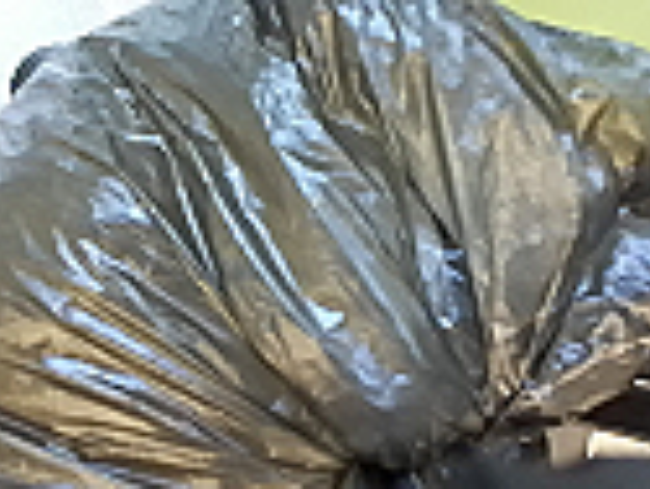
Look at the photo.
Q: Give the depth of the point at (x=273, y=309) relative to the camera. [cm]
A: 12.0
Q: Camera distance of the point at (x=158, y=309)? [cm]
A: 12.0
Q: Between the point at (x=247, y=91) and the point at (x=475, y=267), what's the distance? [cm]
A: 8.1
